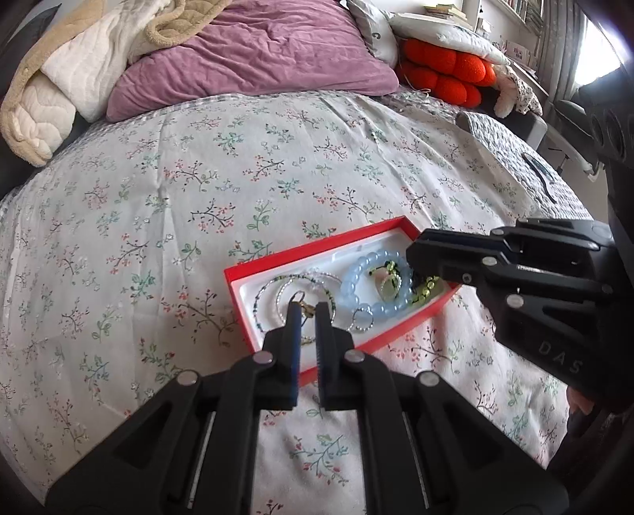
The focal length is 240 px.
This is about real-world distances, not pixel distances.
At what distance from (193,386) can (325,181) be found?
299mm

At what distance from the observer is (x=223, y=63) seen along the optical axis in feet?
1.439

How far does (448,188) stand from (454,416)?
0.398 m

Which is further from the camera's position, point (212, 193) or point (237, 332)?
point (212, 193)

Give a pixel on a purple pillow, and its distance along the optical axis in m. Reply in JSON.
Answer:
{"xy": [254, 60], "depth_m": 0.457}

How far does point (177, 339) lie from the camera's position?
18.5 cm

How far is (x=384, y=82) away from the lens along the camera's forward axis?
584mm

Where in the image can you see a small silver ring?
(363, 319)

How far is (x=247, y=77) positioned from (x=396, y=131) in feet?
1.222

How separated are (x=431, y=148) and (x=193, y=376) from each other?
49.9cm

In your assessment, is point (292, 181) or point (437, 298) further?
point (292, 181)

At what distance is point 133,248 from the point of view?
0.764 ft

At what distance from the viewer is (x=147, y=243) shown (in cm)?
23.9

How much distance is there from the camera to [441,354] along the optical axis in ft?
0.635

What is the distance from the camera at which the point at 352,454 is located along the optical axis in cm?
14.0

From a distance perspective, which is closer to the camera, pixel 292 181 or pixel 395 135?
pixel 292 181

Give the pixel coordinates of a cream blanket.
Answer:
[60, 79]

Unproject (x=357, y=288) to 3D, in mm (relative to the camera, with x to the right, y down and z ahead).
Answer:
(42, 33, 199)

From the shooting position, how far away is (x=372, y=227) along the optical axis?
0.221 metres

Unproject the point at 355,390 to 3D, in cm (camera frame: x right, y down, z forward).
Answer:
(1.6, 4.6, 6.8)

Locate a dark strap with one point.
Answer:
(541, 174)

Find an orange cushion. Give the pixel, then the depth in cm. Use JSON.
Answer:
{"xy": [448, 71], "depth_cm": 57.0}

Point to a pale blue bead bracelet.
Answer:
(359,279)
